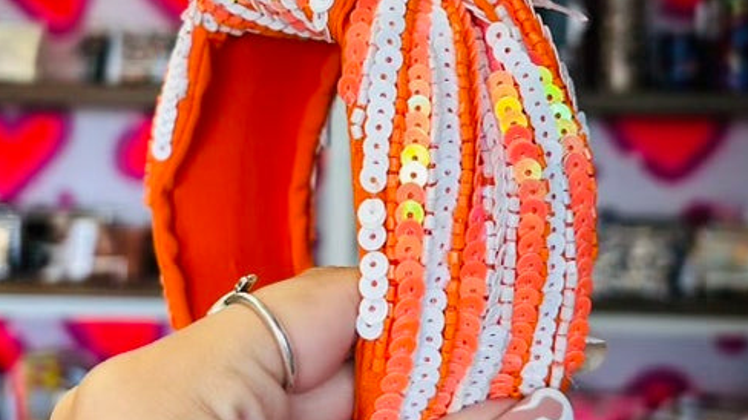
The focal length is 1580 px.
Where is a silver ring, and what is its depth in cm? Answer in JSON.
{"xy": [267, 322], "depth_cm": 28.2}
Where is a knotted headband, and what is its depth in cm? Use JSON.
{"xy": [417, 127], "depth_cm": 29.2}
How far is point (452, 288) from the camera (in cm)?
29.5
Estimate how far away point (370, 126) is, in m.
0.292
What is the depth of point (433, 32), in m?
0.298
